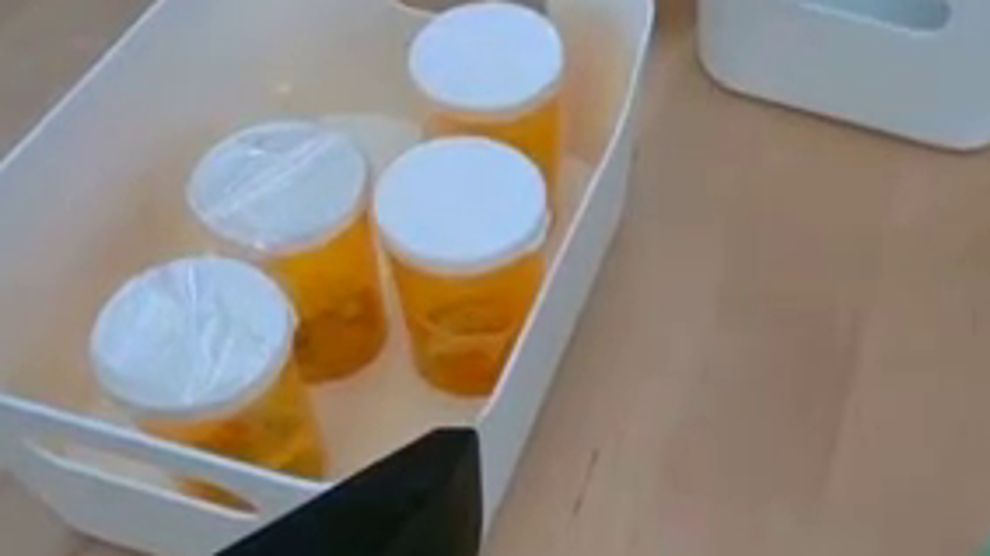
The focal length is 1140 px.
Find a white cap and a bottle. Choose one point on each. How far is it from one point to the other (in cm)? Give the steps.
White cap: at (460, 204), depth ≈ 29.4 cm
Bottle: at (281, 183), depth ≈ 29.4 cm
Difference across the image ≈ 4.7 cm
Depth difference = 29.4 - 29.4 = 0.0 cm
Distance = sqrt(difference across the image^2 + depth difference^2) = sqrt(4.7^2 + 0.0^2) = 4.7 cm
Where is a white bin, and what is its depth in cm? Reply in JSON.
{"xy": [274, 33], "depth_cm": 37.3}
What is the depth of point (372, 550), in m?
0.08
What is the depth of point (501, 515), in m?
0.32
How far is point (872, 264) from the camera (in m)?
0.39
